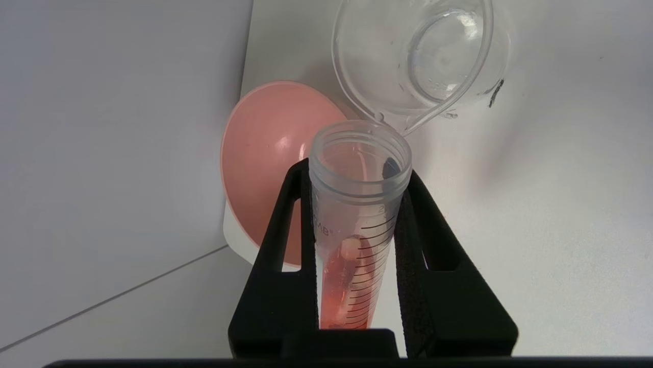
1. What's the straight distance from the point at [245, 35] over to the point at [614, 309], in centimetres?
39
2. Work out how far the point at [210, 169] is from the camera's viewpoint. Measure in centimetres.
39
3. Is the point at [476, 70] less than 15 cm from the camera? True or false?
false
